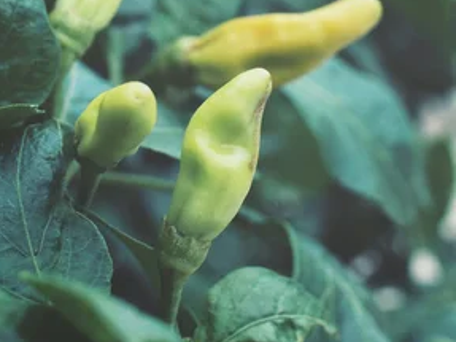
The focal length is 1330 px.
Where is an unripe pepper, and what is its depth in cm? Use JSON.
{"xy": [212, 177], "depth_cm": 24.4}
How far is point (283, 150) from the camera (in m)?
0.39
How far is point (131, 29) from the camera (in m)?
0.33
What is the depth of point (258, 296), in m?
0.26
